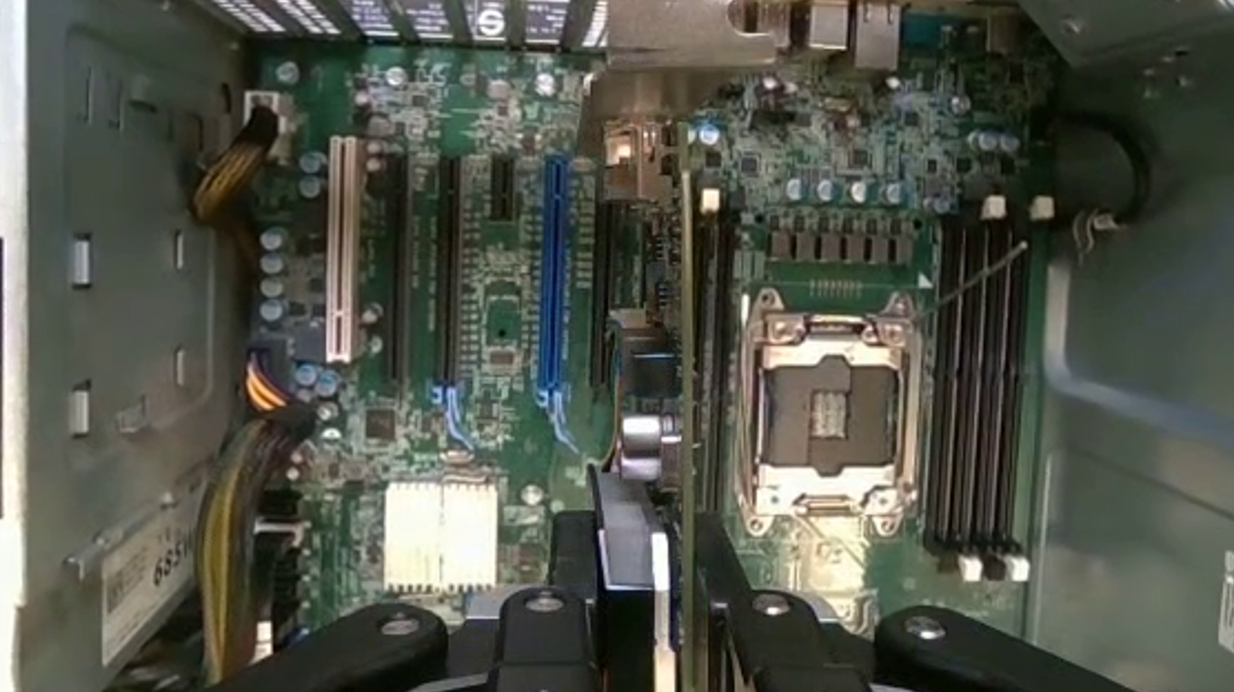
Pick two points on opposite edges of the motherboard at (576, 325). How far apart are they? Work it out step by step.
True size ≈ 32.1 cm
Opposite edges: (250, 330), (1038, 319)
Size in pixels = √((1038 - 250)² + (330 - 319)²) = 788 px
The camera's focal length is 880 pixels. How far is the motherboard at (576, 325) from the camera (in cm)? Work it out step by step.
Distance = focal length × true size / size in pixels = 880 × 32.1 / 788 = 35.8 cm
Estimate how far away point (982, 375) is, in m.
0.36
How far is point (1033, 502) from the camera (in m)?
0.36
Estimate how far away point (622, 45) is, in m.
0.12
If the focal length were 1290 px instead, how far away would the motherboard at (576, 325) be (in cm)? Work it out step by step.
Distance = focal length × true size / size in pixels = 1290 × 32.1 / 788 = 52.5 cm
